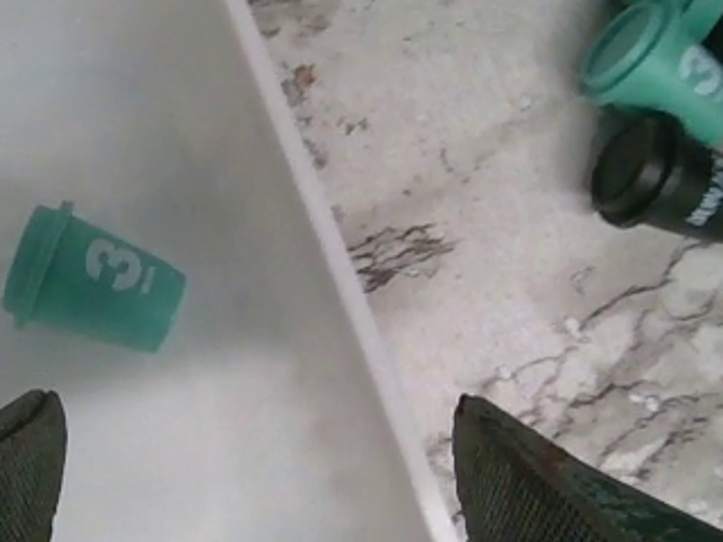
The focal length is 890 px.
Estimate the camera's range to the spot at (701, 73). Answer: Roughly 0.278 m from the viewpoint.
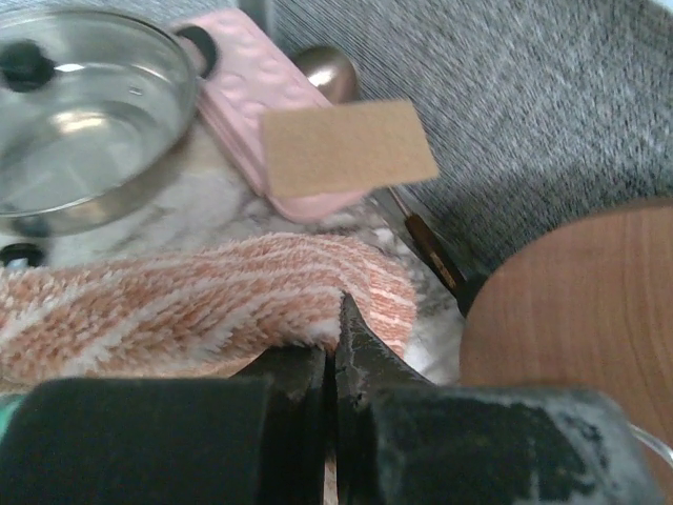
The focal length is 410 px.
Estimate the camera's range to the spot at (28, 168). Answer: Roughly 0.433 m from the viewpoint.
